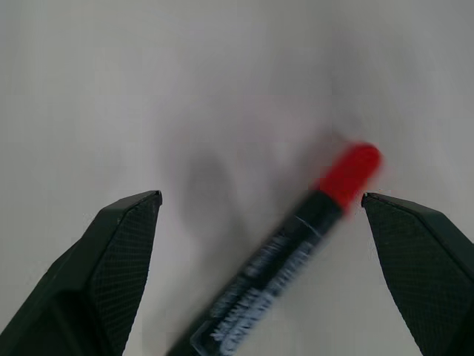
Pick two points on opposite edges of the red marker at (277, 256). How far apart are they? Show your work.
Real span: about 1.6 cm
Opposite edges: (263, 244), (296, 273)
Apparent span = sqrt((296 - 263)^2 + (273 - 244)^2) = 44 px
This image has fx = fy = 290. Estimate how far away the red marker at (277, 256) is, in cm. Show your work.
Depth = focal length * real span / apparent span = 290 * 1.6 / 44 = 10.5 cm
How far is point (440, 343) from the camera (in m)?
0.06
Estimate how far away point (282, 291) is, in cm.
11.0
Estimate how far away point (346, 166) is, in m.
0.12
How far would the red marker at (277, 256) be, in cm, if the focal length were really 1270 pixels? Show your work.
Depth = focal length * real span / apparent span = 1270 * 1.6 / 44 = 46.2 cm
